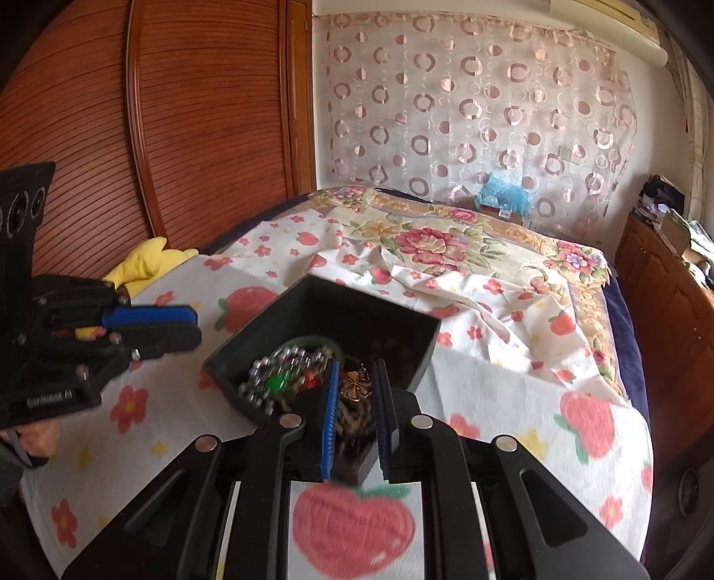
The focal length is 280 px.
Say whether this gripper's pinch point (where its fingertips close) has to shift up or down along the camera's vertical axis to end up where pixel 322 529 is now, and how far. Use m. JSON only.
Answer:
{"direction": "down", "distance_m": 0.111}

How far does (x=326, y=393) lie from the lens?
95 mm

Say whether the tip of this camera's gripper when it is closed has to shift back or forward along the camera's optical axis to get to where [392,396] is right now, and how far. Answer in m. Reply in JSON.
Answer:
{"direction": "back", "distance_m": 0.034}

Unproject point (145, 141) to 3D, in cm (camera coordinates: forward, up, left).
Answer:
(54.2, 48.2, 63.7)

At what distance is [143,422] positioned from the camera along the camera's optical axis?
0.177 m

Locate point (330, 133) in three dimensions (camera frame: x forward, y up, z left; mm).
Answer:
(1905, 1335, 206)

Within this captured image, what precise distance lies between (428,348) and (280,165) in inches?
48.17

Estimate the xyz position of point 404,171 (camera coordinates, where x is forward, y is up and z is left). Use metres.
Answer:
(1.847, 0.945, -0.362)

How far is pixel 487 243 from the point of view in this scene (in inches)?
38.69

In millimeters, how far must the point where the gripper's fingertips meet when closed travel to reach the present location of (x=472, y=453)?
70

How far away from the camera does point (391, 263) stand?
33.31 inches

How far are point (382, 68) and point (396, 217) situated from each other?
1288mm

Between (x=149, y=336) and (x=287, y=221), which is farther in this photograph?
(x=287, y=221)

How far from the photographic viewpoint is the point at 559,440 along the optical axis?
0.161 m

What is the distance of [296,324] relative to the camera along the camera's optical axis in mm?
247

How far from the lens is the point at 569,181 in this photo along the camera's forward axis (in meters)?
1.267

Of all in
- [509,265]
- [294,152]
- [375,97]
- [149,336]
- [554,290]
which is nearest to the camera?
[149,336]

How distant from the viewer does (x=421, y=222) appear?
111.9cm

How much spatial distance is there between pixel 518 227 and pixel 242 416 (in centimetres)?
125.8

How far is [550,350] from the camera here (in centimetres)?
50.8

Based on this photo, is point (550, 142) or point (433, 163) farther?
point (433, 163)

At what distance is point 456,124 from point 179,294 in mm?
1869

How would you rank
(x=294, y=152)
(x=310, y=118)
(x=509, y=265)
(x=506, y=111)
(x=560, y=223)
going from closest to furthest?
(x=509, y=265), (x=294, y=152), (x=506, y=111), (x=560, y=223), (x=310, y=118)

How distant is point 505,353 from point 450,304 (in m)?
0.196

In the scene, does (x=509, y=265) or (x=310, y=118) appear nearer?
(x=509, y=265)

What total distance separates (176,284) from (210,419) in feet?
0.787

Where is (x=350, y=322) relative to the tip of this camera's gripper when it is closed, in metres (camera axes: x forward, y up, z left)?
(0.112, 0.017, 0.006)
